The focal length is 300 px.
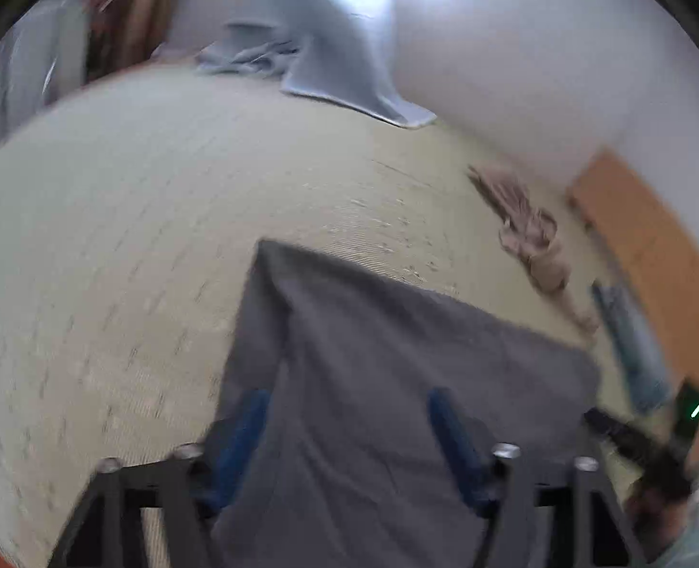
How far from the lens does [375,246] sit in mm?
259

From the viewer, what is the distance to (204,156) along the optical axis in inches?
10.13

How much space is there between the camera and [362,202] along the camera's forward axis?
0.297 m

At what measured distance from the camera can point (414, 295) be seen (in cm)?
22.0

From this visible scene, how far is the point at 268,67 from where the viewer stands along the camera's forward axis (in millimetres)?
614

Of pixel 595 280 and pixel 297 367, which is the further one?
pixel 595 280

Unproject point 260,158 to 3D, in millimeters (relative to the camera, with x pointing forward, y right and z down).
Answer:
(286, -94, -135)

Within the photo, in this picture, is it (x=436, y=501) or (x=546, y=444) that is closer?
(x=436, y=501)

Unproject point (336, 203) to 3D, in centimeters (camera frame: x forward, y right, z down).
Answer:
(28.0, -1.3, -7.9)

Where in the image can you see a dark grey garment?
[399,362]

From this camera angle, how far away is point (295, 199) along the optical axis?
0.852 ft

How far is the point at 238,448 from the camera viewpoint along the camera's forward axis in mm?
65

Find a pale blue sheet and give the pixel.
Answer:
(336,51)

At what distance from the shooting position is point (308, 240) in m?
0.232

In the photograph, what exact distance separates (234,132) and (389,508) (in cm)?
39.5

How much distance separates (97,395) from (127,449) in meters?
0.033

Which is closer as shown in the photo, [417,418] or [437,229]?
[417,418]

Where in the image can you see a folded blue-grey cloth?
(629,338)

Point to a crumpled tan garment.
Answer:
(533,223)

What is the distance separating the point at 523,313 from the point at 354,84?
2.297ft

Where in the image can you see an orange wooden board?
[662, 271]

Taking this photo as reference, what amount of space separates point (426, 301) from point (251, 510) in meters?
0.184
